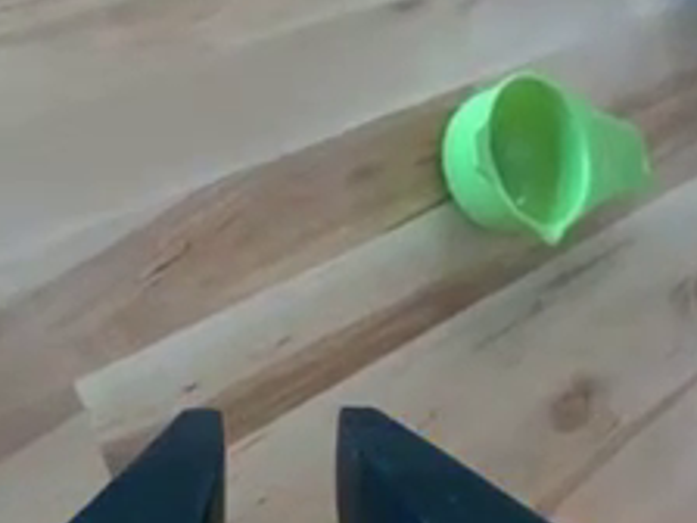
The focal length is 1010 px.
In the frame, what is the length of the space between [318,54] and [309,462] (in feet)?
0.525

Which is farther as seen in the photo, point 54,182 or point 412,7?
point 412,7

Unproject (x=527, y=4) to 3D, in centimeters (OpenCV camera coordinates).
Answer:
(8.2, -12.1, 49.6)

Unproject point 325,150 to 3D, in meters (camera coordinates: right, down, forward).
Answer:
(-0.011, -0.044, 0.402)

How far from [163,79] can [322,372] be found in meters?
0.124

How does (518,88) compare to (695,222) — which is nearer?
(518,88)

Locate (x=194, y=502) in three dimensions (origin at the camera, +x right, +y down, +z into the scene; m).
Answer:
(-0.013, 0.019, 0.080)

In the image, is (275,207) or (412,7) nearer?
(275,207)

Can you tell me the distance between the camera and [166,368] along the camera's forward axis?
34.2cm

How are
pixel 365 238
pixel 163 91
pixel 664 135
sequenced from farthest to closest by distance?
pixel 664 135
pixel 365 238
pixel 163 91

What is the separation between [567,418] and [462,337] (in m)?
0.073

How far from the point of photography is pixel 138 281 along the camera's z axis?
34.0 centimetres

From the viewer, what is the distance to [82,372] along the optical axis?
0.321 metres

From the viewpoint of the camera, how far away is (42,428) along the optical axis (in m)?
0.309

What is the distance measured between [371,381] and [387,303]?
0.107 feet

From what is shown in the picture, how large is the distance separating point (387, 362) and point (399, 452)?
0.315 m

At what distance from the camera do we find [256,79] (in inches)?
15.16

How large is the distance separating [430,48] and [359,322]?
12.9cm

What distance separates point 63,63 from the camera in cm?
33.3

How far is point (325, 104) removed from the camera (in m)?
0.406

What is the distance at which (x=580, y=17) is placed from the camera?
52.1 centimetres

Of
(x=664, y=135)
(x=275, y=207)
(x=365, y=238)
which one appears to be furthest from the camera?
(x=664, y=135)

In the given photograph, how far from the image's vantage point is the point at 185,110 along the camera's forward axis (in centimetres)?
36.3
